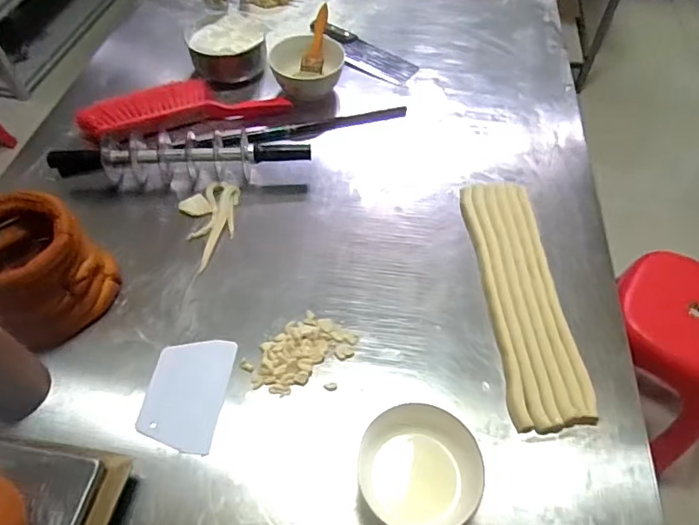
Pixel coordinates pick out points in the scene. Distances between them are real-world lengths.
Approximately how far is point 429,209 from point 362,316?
0.246 meters

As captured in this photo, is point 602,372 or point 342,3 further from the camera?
point 342,3

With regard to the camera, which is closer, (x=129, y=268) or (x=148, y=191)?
(x=129, y=268)

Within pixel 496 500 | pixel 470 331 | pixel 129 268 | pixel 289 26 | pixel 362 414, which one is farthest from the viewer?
pixel 289 26

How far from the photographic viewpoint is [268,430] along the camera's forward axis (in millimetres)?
646

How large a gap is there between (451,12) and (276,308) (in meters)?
0.987

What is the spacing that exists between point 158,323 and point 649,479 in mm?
674

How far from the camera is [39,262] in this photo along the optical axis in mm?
647

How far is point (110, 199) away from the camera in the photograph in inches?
36.30

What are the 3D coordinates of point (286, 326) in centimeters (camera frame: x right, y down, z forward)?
(-9.1, 9.2, 72.6)

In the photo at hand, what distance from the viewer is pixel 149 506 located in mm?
591

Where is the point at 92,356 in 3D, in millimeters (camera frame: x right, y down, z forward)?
(-361, 133, 710)

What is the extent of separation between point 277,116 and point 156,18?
1.721 ft

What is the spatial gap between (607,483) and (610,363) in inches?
6.38

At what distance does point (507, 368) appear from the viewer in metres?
0.680

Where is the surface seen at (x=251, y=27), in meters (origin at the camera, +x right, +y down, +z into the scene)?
(-0.209, -0.502, 1.078)

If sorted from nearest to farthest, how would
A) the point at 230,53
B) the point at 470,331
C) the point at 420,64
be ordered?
the point at 470,331
the point at 230,53
the point at 420,64

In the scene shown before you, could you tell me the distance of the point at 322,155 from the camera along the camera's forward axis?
3.148ft

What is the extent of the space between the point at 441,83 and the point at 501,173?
283 mm

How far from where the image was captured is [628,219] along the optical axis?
2.314 m

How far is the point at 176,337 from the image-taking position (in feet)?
2.377

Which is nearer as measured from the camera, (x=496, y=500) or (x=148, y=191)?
(x=496, y=500)

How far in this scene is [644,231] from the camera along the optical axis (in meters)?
2.245
